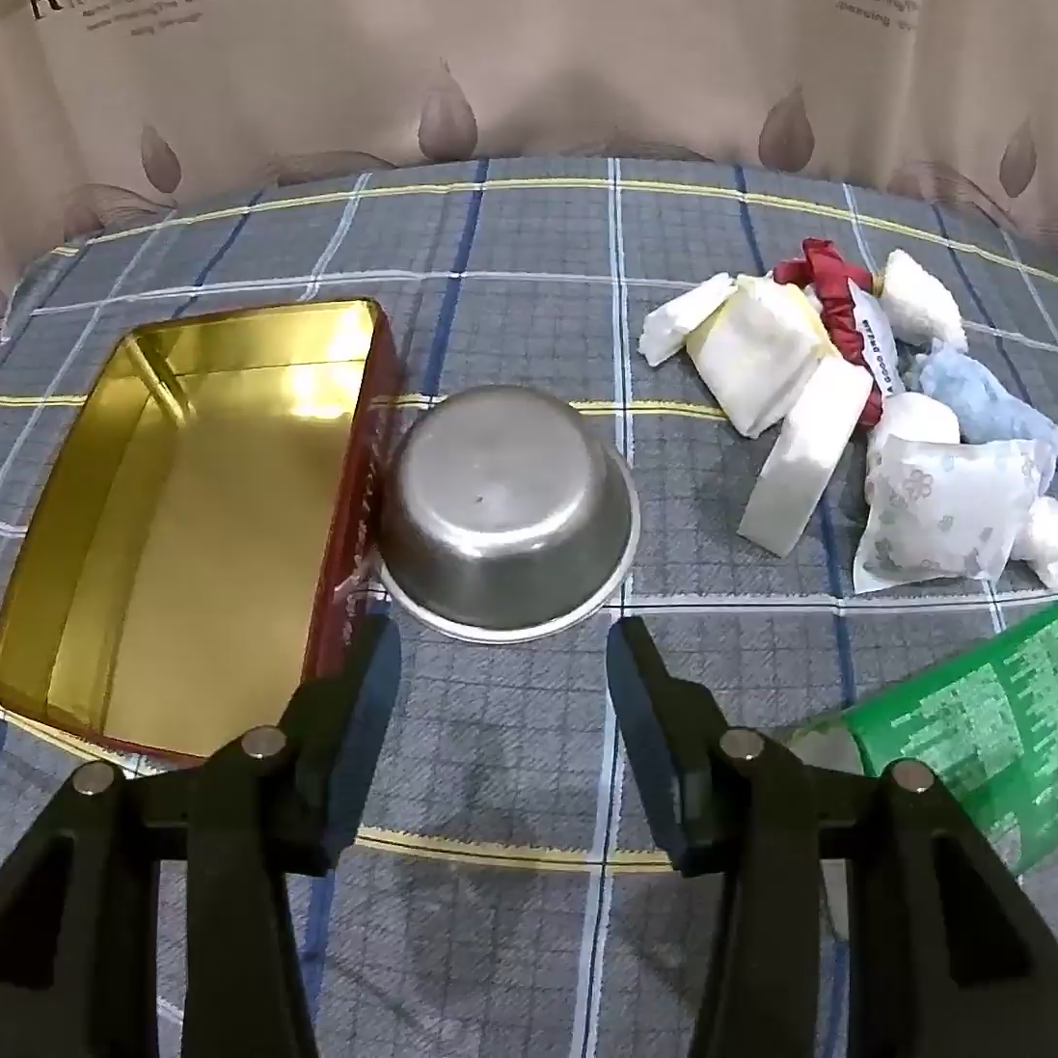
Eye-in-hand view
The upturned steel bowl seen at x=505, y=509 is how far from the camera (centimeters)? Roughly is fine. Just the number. 23
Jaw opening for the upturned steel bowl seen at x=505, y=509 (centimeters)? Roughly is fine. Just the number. 12
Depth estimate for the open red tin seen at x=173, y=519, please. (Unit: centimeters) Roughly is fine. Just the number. 28
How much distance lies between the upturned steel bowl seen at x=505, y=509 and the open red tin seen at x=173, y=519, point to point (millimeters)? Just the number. 185
